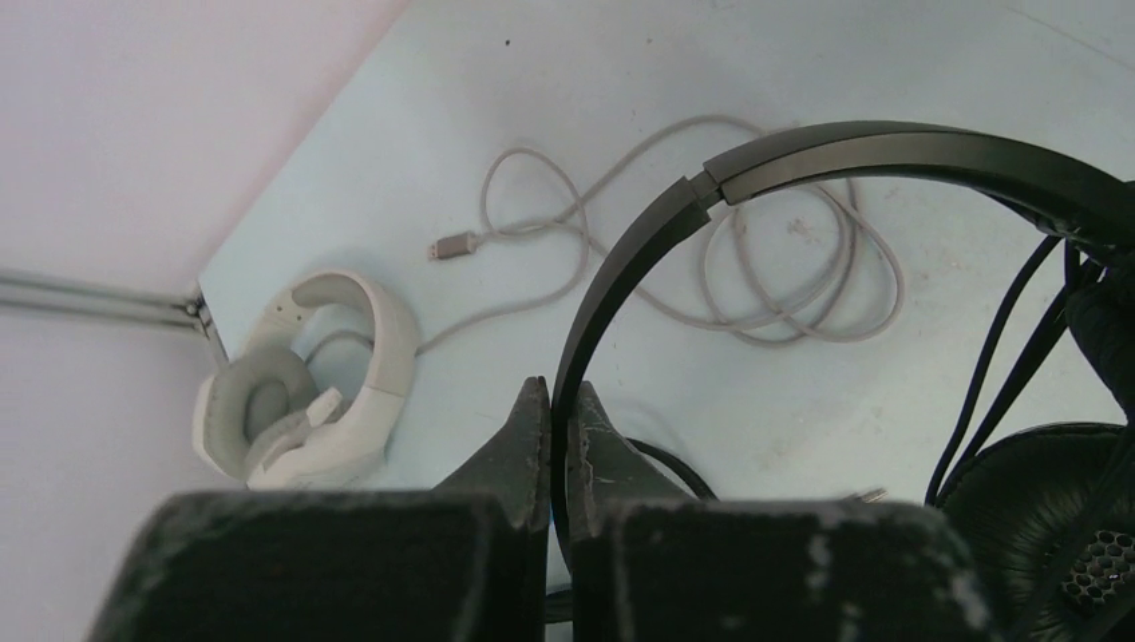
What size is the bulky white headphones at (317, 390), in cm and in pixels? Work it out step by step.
True size ≈ 18.2 cm
Edge pixels: (244, 479), (394, 297)
Size in the image = √((394 - 244)² + (479 - 297)²) = 236 px
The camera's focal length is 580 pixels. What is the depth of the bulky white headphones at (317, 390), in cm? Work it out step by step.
Depth = focal length · true size / size in the image = 580 · 18.2 / 236 = 44.7 cm
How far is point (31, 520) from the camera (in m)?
0.458
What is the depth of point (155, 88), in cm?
50.4
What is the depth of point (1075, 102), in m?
0.312
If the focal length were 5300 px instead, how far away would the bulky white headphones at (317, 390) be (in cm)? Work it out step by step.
Depth = focal length · true size / size in the image = 5300 · 18.2 / 236 = 408.7 cm
